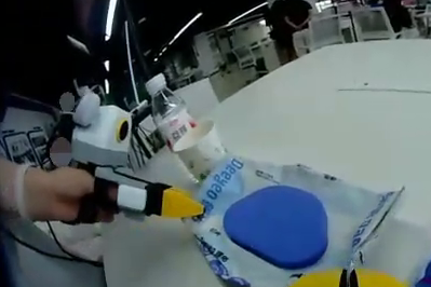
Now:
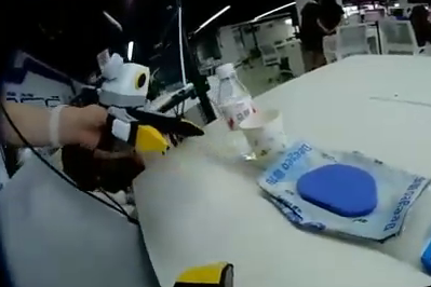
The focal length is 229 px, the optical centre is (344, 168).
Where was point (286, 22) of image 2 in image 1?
[261, 22]
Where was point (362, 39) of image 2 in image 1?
[336, 30]
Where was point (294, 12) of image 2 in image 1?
[267, 12]
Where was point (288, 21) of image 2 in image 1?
[262, 21]
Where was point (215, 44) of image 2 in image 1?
[192, 53]
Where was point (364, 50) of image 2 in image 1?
[338, 41]
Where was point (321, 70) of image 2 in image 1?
[286, 67]
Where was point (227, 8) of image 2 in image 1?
[199, 15]
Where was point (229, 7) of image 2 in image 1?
[201, 13]
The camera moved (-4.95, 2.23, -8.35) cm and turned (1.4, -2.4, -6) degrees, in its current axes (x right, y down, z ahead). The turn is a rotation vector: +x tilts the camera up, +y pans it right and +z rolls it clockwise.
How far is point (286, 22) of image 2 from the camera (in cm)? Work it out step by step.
Match in image 1: (261, 22)
Lens distortion: too large to triangulate
Depth ≈ 457.2 cm
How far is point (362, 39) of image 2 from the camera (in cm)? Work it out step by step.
Match in image 1: (336, 30)
Lens distortion: too large to triangulate
Depth ≈ 255.1 cm
